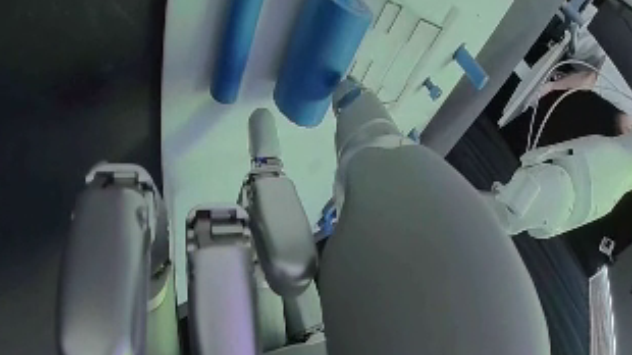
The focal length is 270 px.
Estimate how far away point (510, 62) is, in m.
0.514
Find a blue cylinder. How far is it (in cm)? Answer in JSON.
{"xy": [331, 27], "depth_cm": 11.3}
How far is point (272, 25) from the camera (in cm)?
12.5
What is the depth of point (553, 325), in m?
1.415
